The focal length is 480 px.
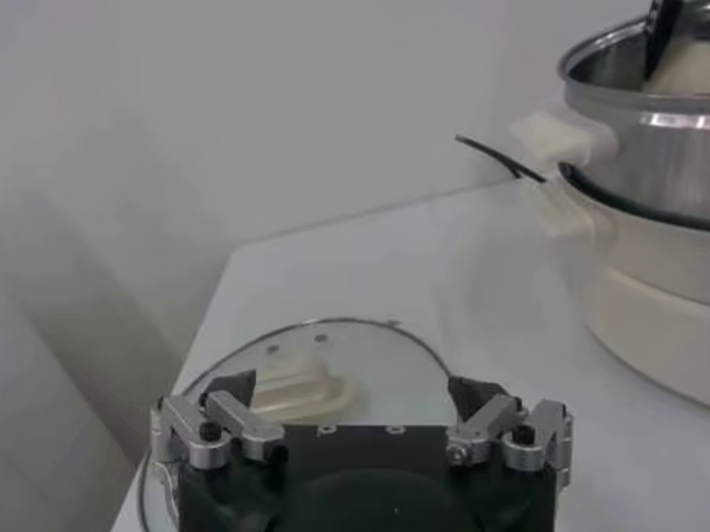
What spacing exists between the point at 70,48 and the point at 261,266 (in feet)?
1.31

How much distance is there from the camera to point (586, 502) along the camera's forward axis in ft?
1.03

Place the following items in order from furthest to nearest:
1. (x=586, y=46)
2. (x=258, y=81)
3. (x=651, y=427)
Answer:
1. (x=258, y=81)
2. (x=586, y=46)
3. (x=651, y=427)

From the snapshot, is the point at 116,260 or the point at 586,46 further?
the point at 116,260

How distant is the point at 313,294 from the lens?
1.978 feet

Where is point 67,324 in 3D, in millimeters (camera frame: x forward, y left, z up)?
(877, 553, -112)

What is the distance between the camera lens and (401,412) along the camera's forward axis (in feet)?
1.32

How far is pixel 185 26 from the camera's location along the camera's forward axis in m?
0.61

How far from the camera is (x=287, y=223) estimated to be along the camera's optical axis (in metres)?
0.76

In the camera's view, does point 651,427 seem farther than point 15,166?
No

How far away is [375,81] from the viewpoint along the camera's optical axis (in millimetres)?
652

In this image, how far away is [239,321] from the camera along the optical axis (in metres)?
0.59

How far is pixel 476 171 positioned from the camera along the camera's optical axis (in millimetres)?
717

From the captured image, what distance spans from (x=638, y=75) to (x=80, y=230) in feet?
2.61

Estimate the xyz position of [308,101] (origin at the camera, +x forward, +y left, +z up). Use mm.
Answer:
(666, 66, 230)

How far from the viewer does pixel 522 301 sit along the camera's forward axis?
1.623ft

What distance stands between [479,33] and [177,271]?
0.59 metres

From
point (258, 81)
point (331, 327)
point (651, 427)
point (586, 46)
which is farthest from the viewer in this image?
point (258, 81)

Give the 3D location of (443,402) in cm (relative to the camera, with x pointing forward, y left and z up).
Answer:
(40.1, -7.3, -11.4)

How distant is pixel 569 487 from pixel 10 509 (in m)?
0.72

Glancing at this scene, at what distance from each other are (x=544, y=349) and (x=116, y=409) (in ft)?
3.02

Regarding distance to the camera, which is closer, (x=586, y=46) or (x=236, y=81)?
(x=586, y=46)

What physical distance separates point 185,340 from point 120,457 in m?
0.25
